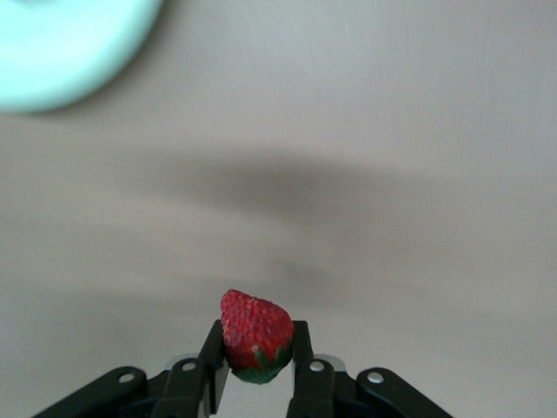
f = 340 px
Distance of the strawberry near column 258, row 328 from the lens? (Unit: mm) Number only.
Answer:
133
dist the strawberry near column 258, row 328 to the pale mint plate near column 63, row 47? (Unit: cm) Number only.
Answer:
17.8
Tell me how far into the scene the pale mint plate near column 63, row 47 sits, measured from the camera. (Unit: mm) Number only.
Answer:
179
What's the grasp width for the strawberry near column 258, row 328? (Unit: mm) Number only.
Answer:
28
